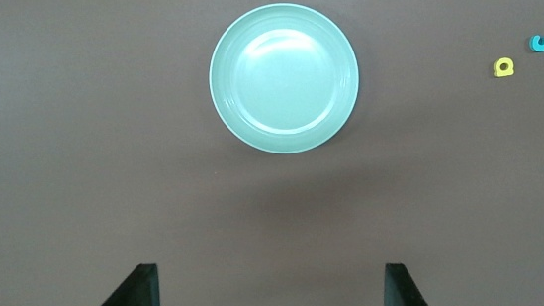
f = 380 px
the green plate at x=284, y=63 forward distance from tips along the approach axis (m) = 0.370
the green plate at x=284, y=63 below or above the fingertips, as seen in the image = above
